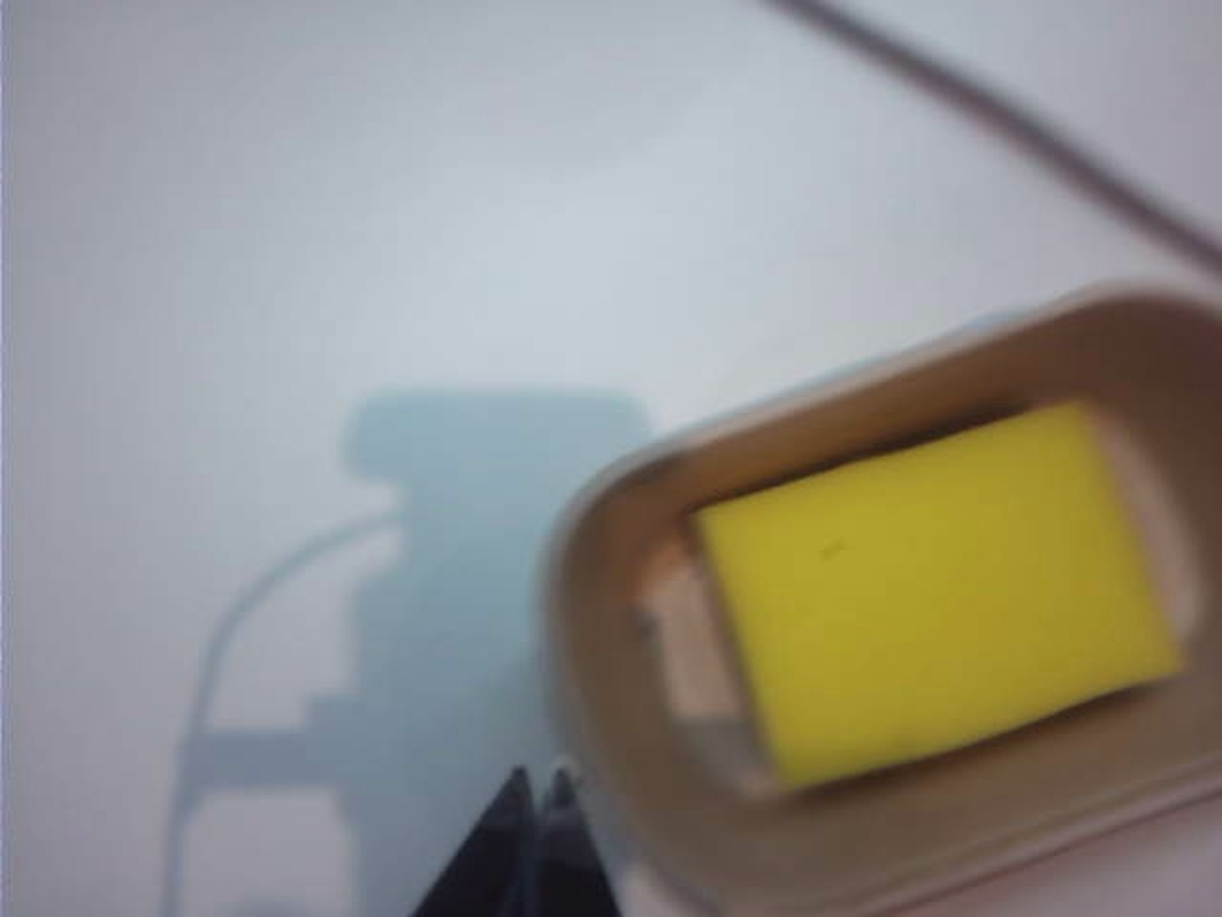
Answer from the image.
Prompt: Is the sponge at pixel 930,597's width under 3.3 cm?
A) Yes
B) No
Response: B

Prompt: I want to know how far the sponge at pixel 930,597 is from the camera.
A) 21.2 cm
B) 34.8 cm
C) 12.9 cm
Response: A

